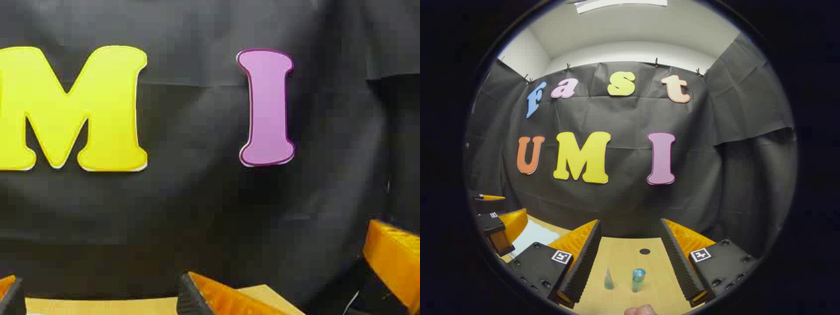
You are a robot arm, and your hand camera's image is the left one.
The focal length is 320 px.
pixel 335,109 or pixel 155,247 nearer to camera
pixel 155,247
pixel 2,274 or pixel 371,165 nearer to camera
pixel 2,274
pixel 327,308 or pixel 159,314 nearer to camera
pixel 159,314
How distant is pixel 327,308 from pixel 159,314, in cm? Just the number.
51.5
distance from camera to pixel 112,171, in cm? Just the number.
59.8
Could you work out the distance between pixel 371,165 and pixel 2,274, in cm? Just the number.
94.1
